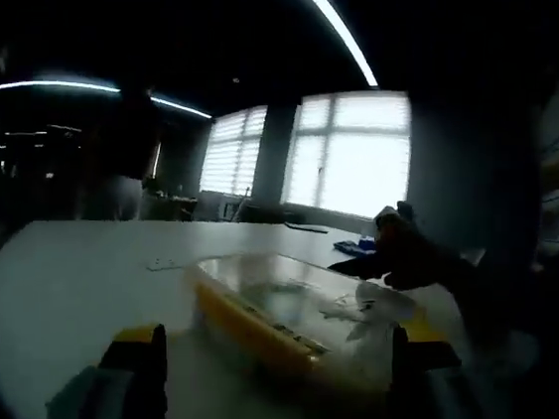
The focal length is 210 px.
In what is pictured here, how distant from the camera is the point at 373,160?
227.0 cm

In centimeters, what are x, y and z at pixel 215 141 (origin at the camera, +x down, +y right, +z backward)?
(-151.3, -139.0, -430.3)

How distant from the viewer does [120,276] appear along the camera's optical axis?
298 mm

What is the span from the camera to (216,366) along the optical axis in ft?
0.541

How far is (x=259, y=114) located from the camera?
3512 mm

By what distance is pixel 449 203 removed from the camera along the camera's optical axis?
1677mm

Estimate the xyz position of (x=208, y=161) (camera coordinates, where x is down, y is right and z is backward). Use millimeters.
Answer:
(-1097, -1594, -4428)

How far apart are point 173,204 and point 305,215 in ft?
6.691

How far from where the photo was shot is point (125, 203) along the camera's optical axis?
998 mm

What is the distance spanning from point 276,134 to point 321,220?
156.2 centimetres

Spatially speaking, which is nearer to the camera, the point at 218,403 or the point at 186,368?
the point at 218,403

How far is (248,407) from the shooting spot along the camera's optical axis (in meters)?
0.118

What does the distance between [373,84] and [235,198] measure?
2452 mm

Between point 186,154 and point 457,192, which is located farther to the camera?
point 186,154

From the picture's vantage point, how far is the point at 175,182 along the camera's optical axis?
5157mm

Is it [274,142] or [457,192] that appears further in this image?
[274,142]

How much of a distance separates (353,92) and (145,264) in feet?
9.753
